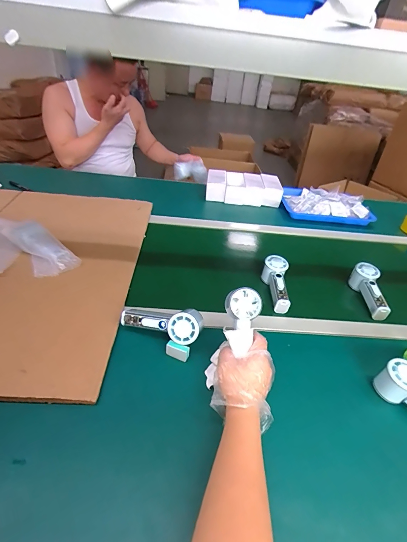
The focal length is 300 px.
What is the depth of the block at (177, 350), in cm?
54.5
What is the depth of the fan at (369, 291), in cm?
73.4
